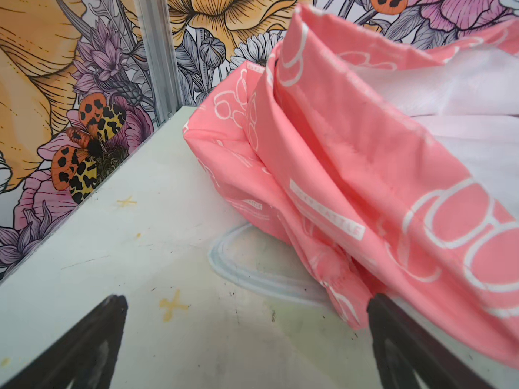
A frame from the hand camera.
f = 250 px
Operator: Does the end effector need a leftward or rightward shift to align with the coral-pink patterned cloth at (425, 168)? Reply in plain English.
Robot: Relative to my fingers, the coral-pink patterned cloth at (425, 168) is on my right.
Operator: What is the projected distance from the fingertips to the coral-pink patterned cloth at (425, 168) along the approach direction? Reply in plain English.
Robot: Looking down the gripper's axis, the fingertips are behind the coral-pink patterned cloth at (425, 168) by 17 millimeters.
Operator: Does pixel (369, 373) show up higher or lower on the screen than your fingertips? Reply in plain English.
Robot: Pixel (369, 373) is lower in the camera image.
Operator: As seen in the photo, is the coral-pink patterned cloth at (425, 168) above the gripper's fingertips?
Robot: Yes.
